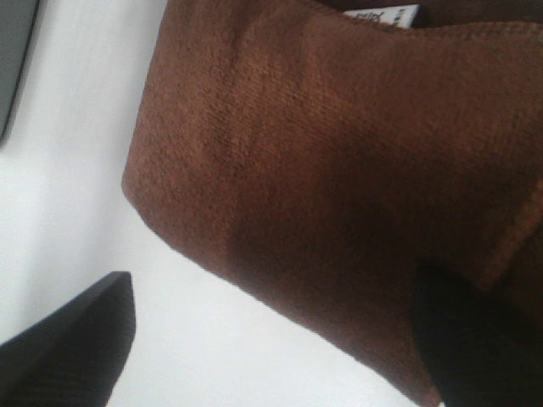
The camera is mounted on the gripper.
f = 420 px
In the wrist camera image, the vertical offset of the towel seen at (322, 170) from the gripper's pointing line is 0.032 m up.
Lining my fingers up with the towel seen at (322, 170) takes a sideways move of 0.016 m right.
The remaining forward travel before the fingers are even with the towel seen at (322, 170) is 0.020 m.
